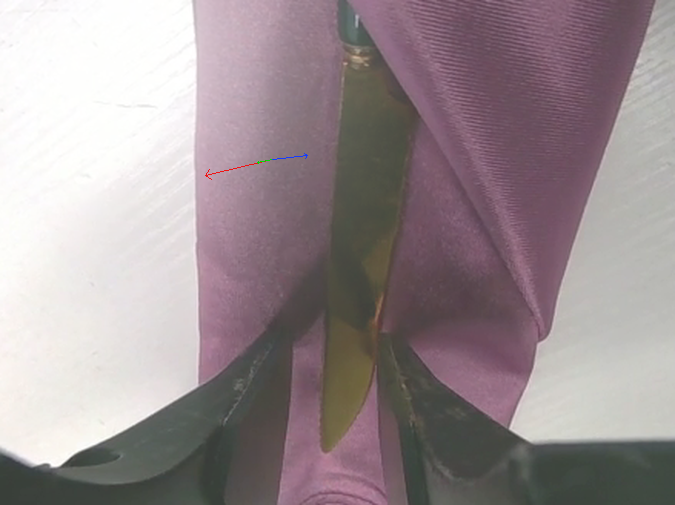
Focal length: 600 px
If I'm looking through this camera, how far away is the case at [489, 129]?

approx. 11.9 centimetres

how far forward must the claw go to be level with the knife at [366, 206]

approx. 2.1 centimetres

